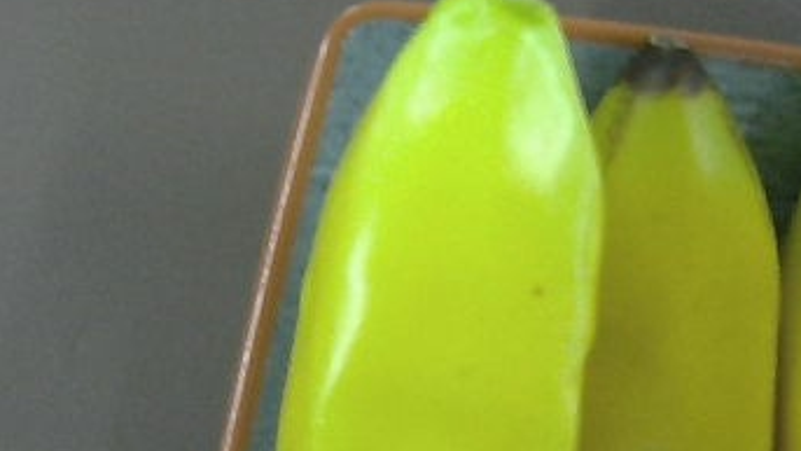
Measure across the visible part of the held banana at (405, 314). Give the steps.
True span ≈ 3.3 cm
Edges: (302, 300), (589, 339)
Apparent span = √((589 − 302)² + (339 − 300)²) = 290 px
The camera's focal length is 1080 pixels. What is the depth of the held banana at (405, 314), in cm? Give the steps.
Distance = focal length × true span ÷ apparent span = 1080 × 3.3 ÷ 290 = 12.3 cm
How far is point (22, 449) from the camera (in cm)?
24.2
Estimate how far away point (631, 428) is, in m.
0.157
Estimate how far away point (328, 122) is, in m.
0.176
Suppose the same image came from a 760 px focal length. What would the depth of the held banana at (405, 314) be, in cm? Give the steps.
Distance = focal length × true span ÷ apparent span = 760 × 3.3 ÷ 290 = 8.6 cm
